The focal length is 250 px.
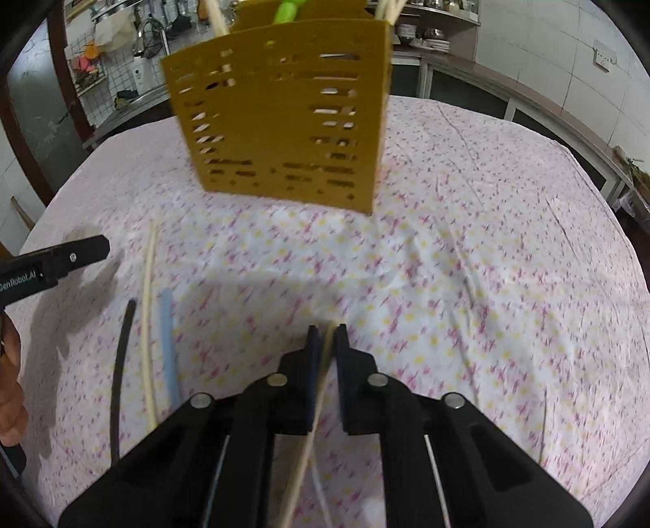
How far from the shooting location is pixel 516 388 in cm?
9.7

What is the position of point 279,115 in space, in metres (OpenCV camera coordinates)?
(-0.028, -0.092, 0.129)

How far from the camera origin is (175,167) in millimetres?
227

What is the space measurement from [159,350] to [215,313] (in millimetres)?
45

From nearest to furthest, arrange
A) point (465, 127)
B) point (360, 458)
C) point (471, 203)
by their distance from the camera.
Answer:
point (360, 458), point (471, 203), point (465, 127)

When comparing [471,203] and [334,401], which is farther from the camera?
[471,203]

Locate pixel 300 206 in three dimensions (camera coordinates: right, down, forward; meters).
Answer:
(-0.018, -0.044, 0.179)

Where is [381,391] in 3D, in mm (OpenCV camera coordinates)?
(18, 40, 73)

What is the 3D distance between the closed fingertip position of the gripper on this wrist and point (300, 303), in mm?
24

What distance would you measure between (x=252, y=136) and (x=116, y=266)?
155 millimetres

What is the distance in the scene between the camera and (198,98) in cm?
12.6

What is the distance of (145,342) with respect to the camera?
0.403ft

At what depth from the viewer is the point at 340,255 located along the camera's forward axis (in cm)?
15.4

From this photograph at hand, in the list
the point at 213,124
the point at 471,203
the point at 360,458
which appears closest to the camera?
the point at 360,458

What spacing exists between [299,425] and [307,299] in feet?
0.256

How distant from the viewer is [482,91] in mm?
714

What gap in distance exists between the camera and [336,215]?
17.4 cm

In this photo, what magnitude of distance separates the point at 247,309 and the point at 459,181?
203 millimetres

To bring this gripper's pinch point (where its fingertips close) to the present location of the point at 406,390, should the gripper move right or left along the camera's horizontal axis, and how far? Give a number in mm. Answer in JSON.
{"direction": "right", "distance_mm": 25}

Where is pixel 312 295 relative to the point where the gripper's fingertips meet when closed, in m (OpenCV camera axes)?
(-0.008, -0.020, 0.010)

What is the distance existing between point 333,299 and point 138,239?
0.572 ft

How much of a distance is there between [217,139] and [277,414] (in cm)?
17.5

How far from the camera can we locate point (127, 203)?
0.661 feet

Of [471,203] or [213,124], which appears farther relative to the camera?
[471,203]

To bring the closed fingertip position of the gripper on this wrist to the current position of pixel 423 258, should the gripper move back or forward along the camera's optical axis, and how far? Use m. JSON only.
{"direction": "forward", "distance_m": 0.021}

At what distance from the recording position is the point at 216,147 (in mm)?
159

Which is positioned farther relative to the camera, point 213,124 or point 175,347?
point 213,124
